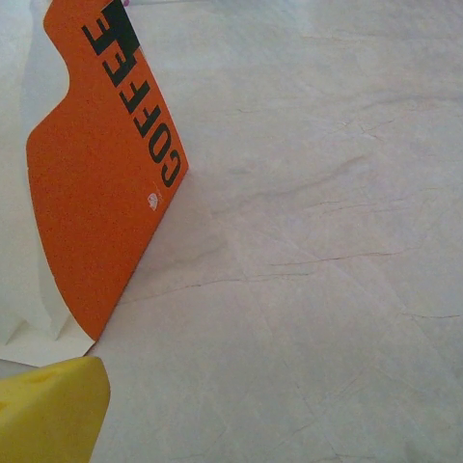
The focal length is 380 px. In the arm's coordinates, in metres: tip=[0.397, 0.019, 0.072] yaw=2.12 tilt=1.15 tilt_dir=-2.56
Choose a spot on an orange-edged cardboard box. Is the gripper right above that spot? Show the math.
Orange-edged cardboard box: pixel (103, 159)
Where the gripper would land: (305, 431)
Gap right in the image ≈ -0.079 m
Gap up in the image ≈ 0.093 m
Image right, in the arm's axes = (cos(yaw), sin(yaw)) = (cos(2.12), sin(2.12)) = (-0.522, 0.853)
Image up, in the arm's axes = (-sin(yaw), cos(yaw)) = (-0.853, -0.522)
Move = gap right · image right + gap up · image up = -0.079 · (-0.522, 0.853) + 0.093 · (-0.853, -0.522) = (-0.038, -0.116) m
New position = tip + move = (0.397, 0.019) + (-0.038, -0.116) = (0.359, -0.097) m
Distance to move = √((-0.038)² + (-0.116)²) = 0.122 m
Lined up (within 0.02 m)? 0.122 ≥ 0.02, so no
